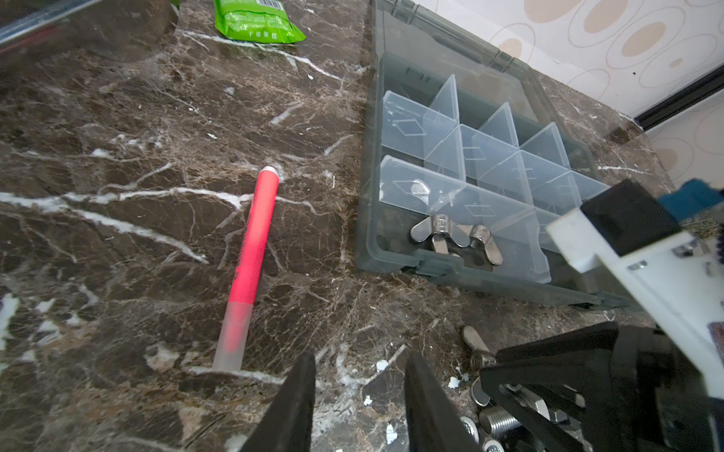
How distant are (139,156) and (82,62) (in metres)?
0.087

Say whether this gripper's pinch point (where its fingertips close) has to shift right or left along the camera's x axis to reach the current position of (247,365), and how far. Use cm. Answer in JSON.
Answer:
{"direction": "left", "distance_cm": 6.9}

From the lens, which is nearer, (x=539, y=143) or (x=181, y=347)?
(x=181, y=347)

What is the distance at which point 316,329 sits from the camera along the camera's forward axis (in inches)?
7.11

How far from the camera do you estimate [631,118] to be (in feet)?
2.059

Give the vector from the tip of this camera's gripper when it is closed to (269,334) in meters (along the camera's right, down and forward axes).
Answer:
(-0.059, 0.017, 0.075)

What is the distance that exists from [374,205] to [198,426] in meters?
0.159

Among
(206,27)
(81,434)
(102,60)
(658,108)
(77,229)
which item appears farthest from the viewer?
(658,108)

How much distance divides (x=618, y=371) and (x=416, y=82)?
0.263 meters

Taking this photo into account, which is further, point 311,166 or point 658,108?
point 658,108

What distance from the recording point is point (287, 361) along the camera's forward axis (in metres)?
0.168

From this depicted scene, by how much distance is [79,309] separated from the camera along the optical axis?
0.141 m

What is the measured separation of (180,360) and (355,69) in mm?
306

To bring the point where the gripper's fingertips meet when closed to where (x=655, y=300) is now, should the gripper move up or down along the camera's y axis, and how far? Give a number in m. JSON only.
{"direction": "up", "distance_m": 0.018}

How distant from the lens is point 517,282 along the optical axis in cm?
19.9

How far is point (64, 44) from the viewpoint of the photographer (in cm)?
16.9

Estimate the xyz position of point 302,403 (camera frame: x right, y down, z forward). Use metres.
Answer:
(-0.017, 0.048, 0.073)

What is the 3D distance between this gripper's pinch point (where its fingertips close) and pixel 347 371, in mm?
96

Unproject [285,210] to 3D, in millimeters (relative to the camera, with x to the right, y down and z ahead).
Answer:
(-60, -11, 205)

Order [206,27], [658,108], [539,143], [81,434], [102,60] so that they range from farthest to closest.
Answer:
1. [658,108]
2. [539,143]
3. [206,27]
4. [102,60]
5. [81,434]

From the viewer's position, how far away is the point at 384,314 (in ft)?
0.665

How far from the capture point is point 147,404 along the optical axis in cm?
13.7

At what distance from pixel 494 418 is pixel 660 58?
750 mm

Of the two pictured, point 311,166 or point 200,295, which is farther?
point 311,166

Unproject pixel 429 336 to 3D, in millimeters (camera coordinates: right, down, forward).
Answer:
(57, 86, 209)

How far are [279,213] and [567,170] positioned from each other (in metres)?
0.297

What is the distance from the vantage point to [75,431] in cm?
12.5
